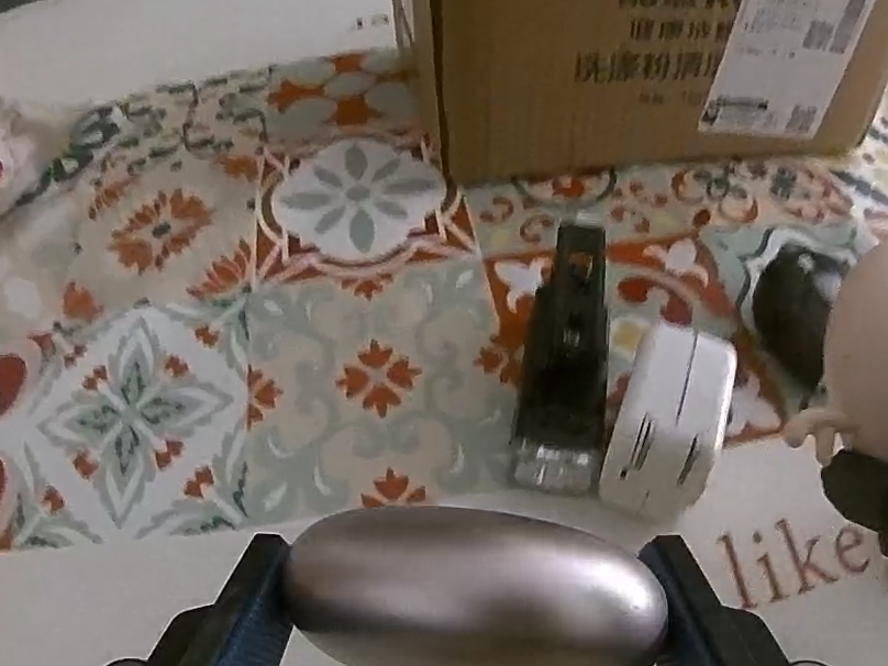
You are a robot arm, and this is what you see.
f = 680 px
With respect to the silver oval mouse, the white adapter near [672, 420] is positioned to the right in the frame.
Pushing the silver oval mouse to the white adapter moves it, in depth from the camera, farther
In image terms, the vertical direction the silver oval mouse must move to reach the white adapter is up.
